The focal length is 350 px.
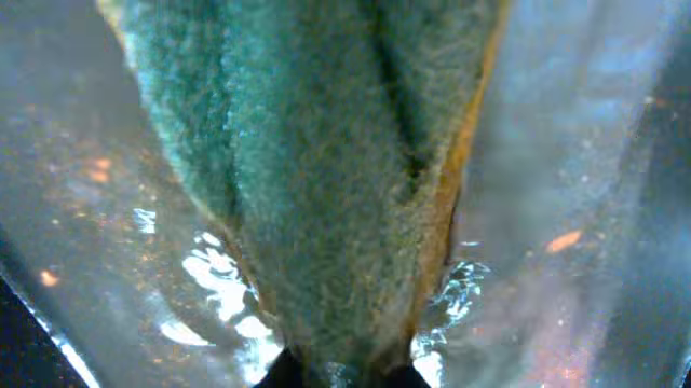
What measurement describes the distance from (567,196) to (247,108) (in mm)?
68

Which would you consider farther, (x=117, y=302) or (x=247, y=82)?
(x=117, y=302)

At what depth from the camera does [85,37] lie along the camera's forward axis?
6.1 centimetres

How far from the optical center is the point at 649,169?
0.233 ft

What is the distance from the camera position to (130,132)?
0.226 ft

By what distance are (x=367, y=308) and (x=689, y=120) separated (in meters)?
0.07

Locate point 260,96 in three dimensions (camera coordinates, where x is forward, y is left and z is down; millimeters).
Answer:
(60, 14, -17)

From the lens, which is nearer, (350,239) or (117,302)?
(350,239)

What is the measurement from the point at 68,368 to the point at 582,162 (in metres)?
0.14

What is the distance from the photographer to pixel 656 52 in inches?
2.45

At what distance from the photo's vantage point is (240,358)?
0.10 metres

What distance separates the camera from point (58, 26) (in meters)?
0.06

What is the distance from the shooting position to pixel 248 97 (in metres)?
0.06

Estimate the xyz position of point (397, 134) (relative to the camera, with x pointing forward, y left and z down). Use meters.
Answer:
(0.062, -0.010, -0.010)

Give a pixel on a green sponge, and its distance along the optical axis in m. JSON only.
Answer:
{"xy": [323, 162], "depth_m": 0.062}

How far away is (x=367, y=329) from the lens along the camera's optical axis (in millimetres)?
70

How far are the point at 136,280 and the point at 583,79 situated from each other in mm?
109
